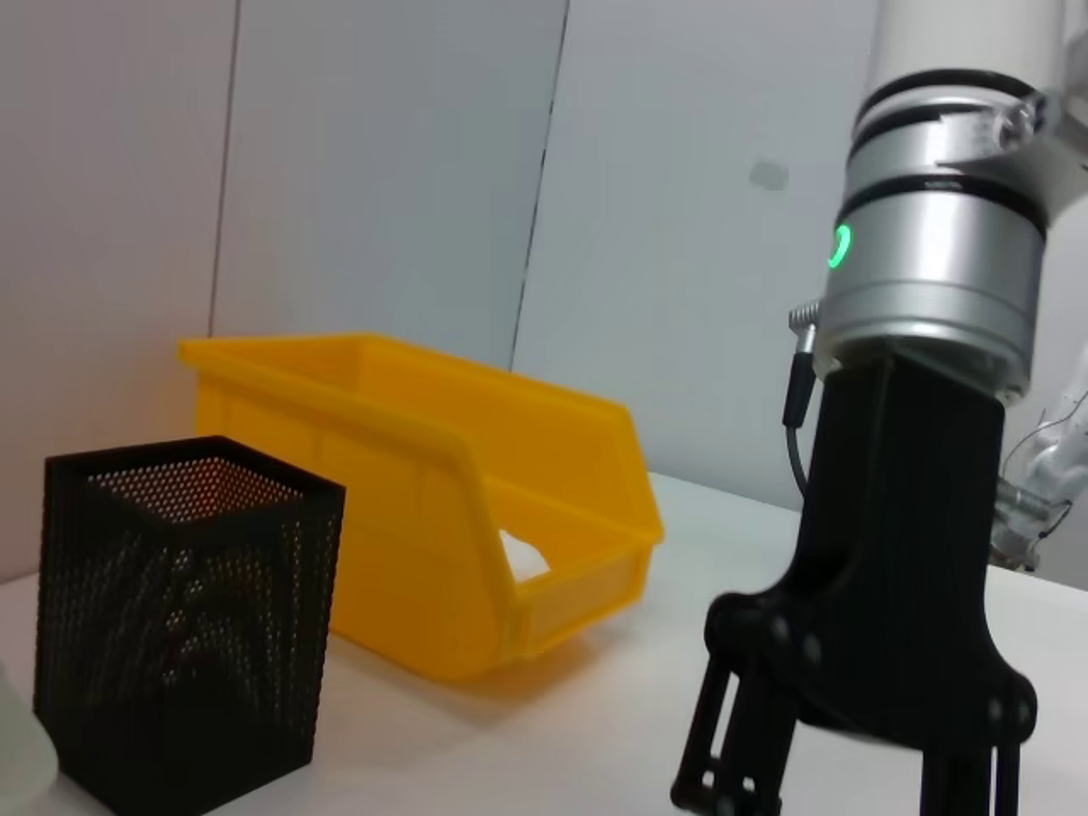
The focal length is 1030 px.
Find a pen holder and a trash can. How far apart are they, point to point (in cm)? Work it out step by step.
Pen holder: at (181, 628), depth ≈ 32.6 cm
Trash can: at (425, 476), depth ≈ 44.7 cm
Difference in the image plane ≈ 7.5 cm
Depth difference = 44.7 − 32.6 = 12.1 cm
Distance = √(difference in the image plane² + depth difference²) = √(7.5² + 12.1²) = 14.2 cm
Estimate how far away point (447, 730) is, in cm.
43.5
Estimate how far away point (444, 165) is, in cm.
77.5
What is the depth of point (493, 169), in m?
0.848
